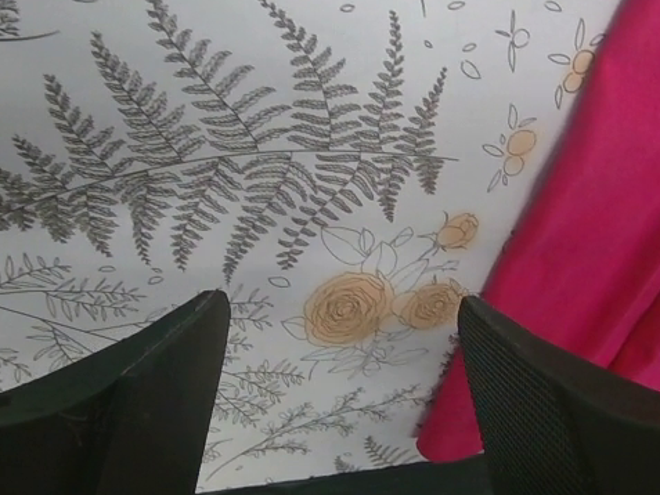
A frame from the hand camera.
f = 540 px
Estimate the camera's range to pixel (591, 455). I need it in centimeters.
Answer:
6.7 cm.
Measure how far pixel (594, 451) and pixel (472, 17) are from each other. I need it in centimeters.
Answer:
15.2 cm.
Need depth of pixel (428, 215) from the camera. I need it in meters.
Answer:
0.217 m.
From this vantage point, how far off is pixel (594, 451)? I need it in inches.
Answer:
2.6 in.
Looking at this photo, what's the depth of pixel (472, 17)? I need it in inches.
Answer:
7.0 in.
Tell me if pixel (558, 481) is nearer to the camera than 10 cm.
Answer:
Yes.
